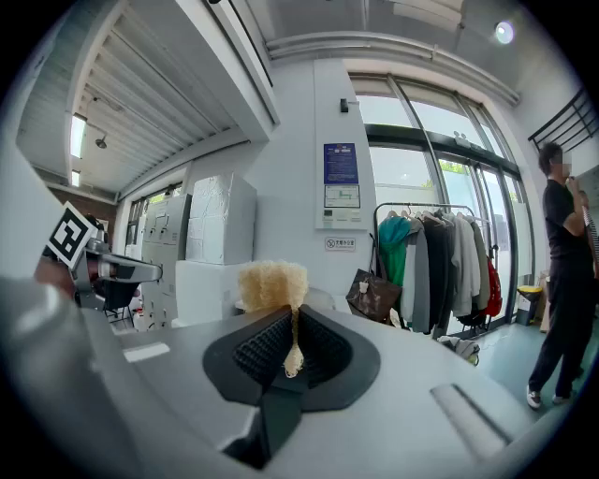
more distant of the spot at column 314, row 238 / the fluffy tuft at column 272, row 284: The spot at column 314, row 238
the spot at column 206, row 259 distance from viewpoint: 90.2 centimetres
nearest to cam (the spot at column 317, row 210|the spot at column 290, row 132): The spot at column 317, row 210
depth reading for the spot at column 362, row 141: 115.6 centimetres
